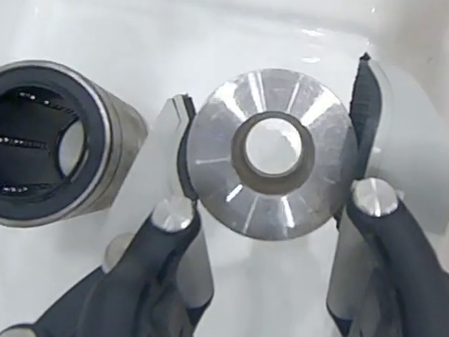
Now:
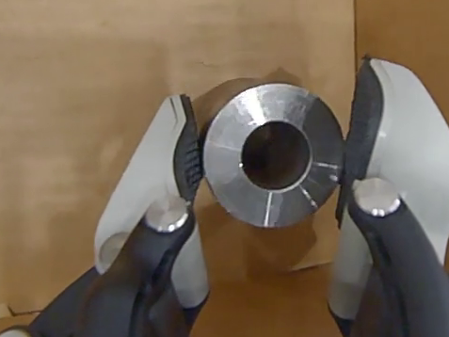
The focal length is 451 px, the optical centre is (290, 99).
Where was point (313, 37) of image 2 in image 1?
out of view
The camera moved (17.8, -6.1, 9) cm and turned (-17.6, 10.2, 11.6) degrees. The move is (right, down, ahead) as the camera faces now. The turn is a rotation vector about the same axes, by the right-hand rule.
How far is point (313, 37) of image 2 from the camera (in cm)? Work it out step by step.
Same point in image 1: out of view, so can't triangulate
Estimated depth ≈ 17.0 cm
